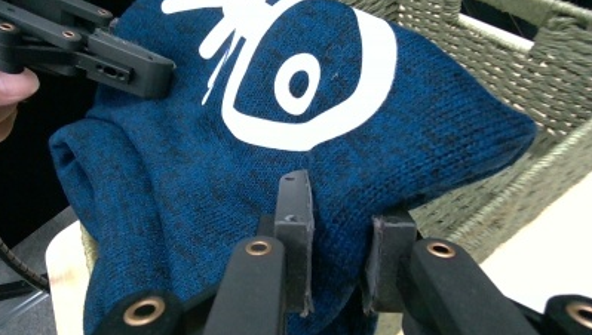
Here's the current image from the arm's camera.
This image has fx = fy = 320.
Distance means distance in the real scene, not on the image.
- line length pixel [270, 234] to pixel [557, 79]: 31 centimetres
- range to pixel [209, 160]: 14 centimetres
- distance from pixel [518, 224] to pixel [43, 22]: 33 centimetres
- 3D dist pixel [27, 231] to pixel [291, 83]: 135 centimetres
